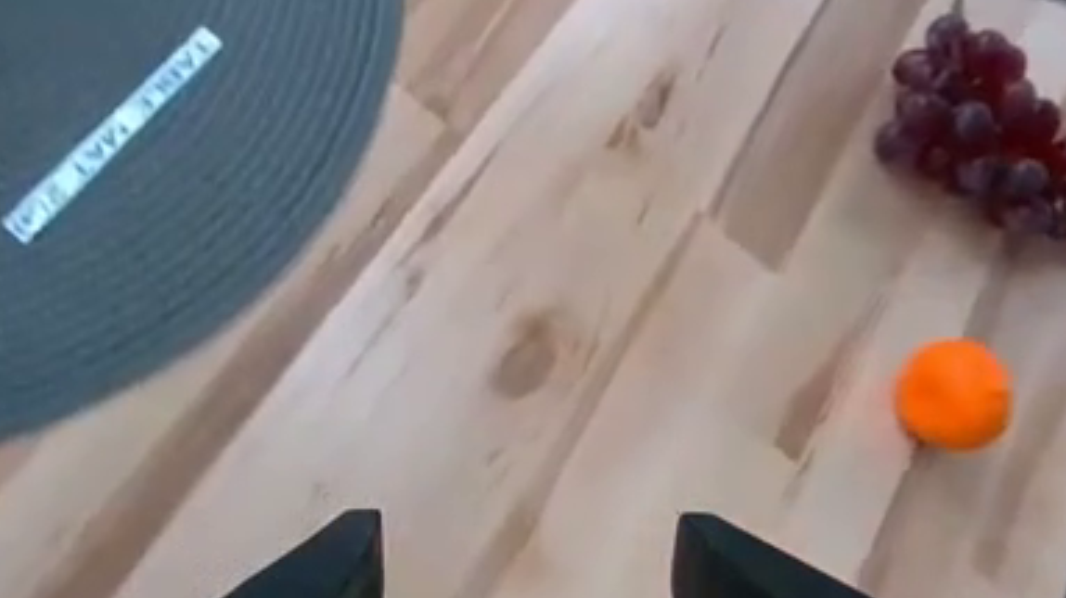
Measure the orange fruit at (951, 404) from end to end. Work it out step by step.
True size ≈ 4.2 cm
Endpoints: (951, 340), (951, 449)
Apparent size = 449 − 340 = 109 px
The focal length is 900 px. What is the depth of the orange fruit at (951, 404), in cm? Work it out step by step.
Depth = focal length × true size ÷ apparent size = 900 × 4.2 ÷ 109 = 34.7 cm
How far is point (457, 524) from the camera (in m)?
0.301
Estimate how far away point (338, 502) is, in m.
0.291
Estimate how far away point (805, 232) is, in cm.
37.5
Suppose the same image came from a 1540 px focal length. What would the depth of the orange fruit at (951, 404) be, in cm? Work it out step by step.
Depth = focal length × true size ÷ apparent size = 1540 × 4.2 ÷ 109 = 59.3 cm
